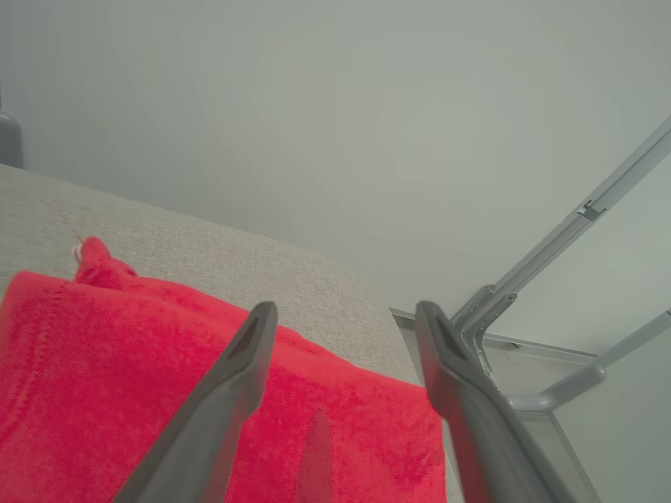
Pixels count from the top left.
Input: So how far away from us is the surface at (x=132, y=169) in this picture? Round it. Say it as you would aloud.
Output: Fifty-six centimetres
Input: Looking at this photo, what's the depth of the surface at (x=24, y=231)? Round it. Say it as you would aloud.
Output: Twenty-two centimetres
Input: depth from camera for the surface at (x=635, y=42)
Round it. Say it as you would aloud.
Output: Fifty-four centimetres
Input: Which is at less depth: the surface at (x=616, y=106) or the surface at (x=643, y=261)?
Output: The surface at (x=616, y=106)
